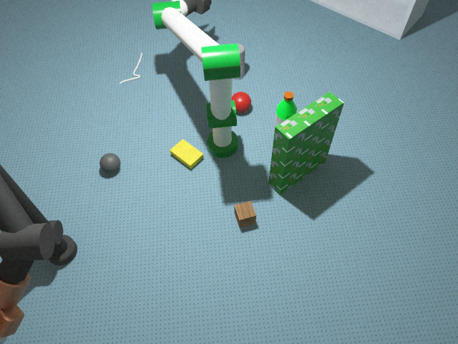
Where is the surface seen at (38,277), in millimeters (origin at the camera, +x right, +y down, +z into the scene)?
(-547, 302, 1154)

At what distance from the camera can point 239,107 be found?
1.436 meters

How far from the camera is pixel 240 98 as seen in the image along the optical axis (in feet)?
4.690

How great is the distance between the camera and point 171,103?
151.7cm

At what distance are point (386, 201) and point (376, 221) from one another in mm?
84

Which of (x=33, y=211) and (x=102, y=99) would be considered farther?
(x=102, y=99)

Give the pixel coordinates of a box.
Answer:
[303, 142]

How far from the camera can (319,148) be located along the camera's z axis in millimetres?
1233

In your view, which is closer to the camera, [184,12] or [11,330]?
[11,330]

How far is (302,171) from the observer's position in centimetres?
127.3

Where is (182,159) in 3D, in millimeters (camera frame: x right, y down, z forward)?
(-156, -42, 1339)

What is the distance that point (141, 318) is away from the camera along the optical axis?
42.74 inches

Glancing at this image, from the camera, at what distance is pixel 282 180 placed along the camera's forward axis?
1.216 meters

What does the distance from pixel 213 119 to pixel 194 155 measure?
0.561ft

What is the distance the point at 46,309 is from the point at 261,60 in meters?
1.171

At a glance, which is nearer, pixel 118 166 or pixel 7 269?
pixel 7 269

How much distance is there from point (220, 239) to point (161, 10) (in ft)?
2.460

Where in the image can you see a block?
(245,214)

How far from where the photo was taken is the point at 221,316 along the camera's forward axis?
1.085 m
